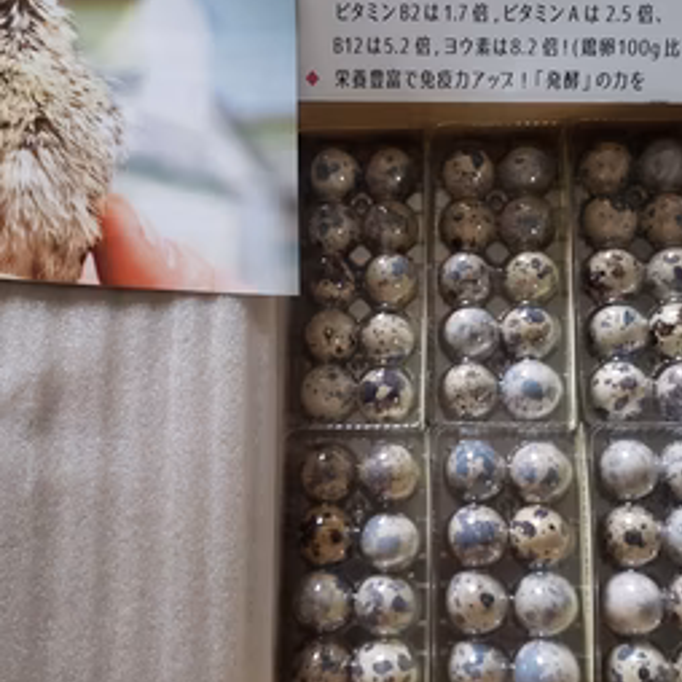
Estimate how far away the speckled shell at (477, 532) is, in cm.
35.9
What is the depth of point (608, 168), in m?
0.386
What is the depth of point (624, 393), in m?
0.359
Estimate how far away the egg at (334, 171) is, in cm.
41.0
